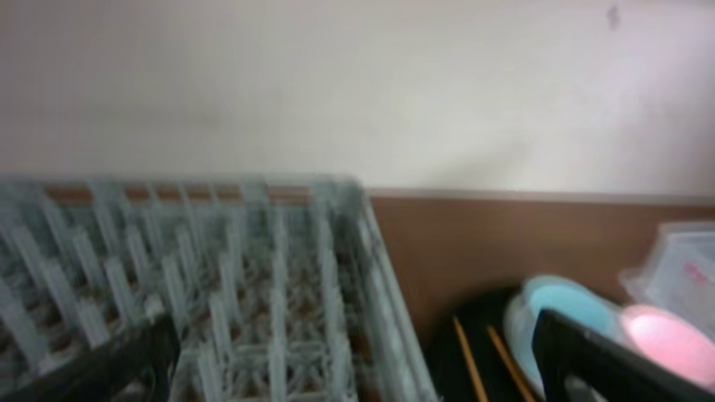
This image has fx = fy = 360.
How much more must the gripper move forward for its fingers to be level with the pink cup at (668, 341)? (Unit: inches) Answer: 6.8
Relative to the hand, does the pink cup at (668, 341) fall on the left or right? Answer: right
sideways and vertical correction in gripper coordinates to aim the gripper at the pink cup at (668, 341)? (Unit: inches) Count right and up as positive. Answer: (11.4, -7.5)
